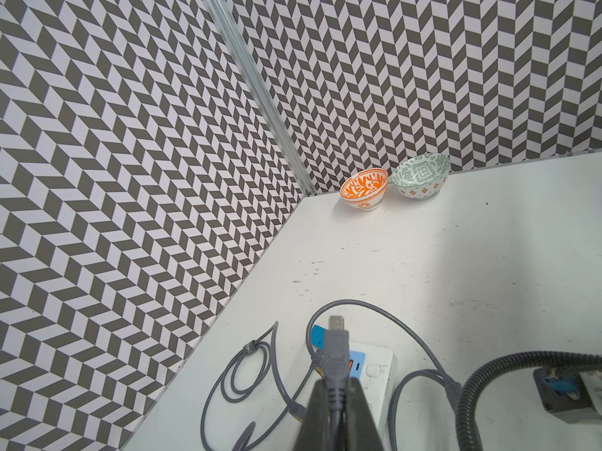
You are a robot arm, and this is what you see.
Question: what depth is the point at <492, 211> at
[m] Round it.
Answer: ~0.40 metres.

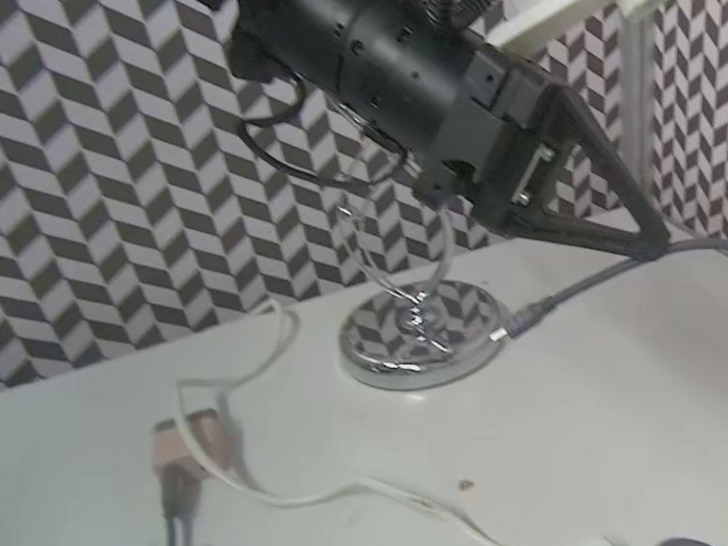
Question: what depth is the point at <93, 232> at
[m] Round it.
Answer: ~0.69 metres.

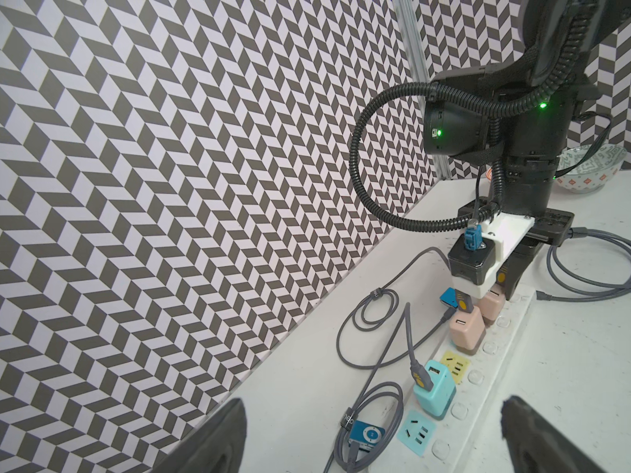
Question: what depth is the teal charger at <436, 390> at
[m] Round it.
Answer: ~0.26 metres.

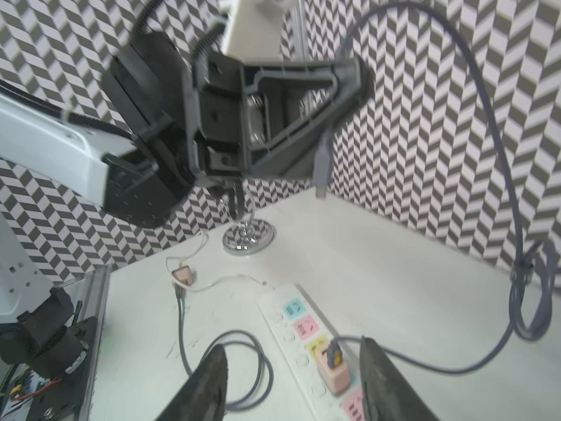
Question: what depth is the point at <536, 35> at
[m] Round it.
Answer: ~0.34 metres.

